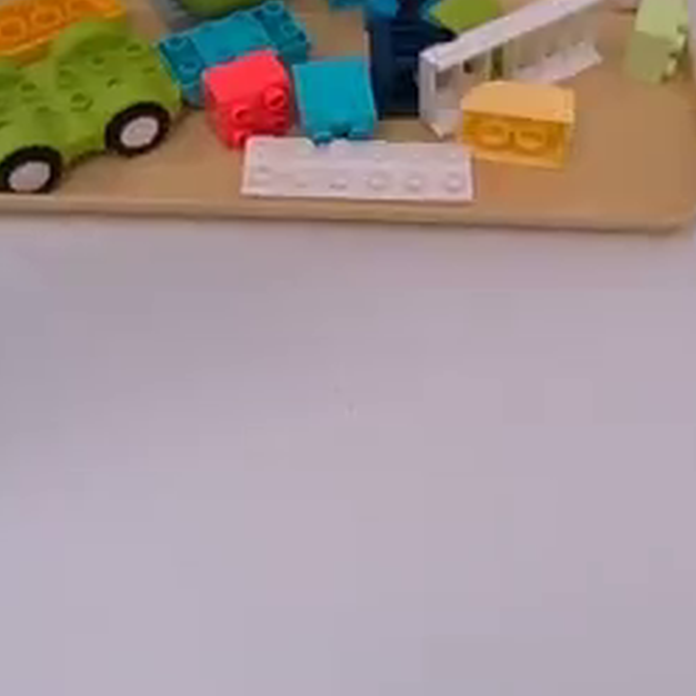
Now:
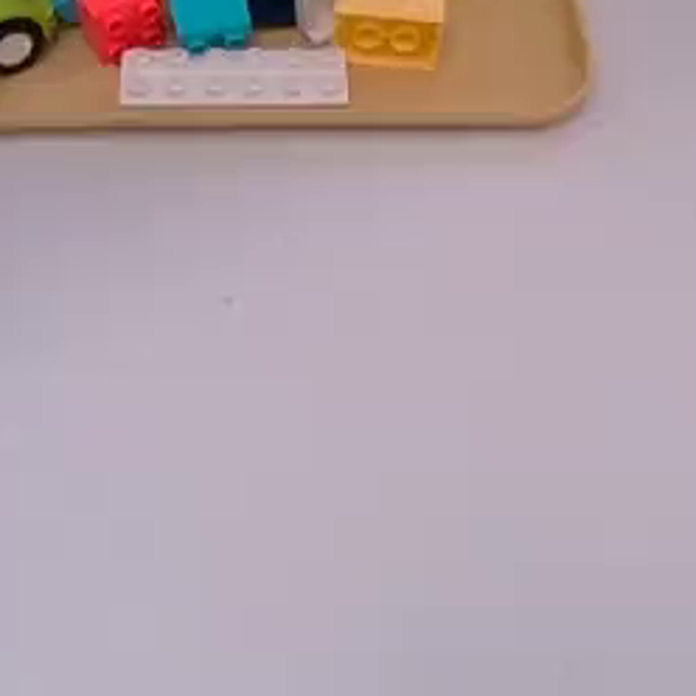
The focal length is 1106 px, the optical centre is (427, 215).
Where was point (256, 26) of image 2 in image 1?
[381, 118]
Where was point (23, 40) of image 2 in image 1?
[150, 124]
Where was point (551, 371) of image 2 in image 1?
[677, 498]
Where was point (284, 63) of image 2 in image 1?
[408, 156]
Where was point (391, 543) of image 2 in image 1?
[509, 676]
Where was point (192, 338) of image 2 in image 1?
[309, 442]
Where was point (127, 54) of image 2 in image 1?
[251, 142]
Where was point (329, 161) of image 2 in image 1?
[451, 260]
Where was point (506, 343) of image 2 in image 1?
[630, 465]
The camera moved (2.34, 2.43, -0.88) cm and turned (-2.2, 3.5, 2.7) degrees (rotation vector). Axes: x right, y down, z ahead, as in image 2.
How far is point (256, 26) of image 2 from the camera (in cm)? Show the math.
Same point in image 1: (381, 118)
Lens distortion: small
Corrected for the turn = (381, 118) rotated by (2.2, -3.5, -2.7) degrees = (307, 78)
Shift in y = 78 − 26 = 52 px
Pixels from centre = 78 − 215 = -137 px
Depth = (focal length × move down − pixels from centre × move ahead) / shift = (1106 × 2.43 − (-137) × (-0.88)) / 52 = (2687.58 − 120.56) / 52 = 2567.02 / 52 = 49.4 cm
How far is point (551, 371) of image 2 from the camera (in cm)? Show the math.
Same point in image 1: (677, 498)
Lens distortion: small
Corrected for the turn = (677, 498) rotated by (2.2, -3.5, -2.7) degrees = (617, 440)
Shift in y = 440 − 371 = 69 px
Pixels from centre = 440 − 215 = 225 px
Depth = (focal length × move down − pixels from centre × move ahead) / shift = (1106 × 2.43 − 225 × (-0.88)) / 69 = (2687.58 − (-198)) / 69 = 2885.58 / 69 = 41.8 cm
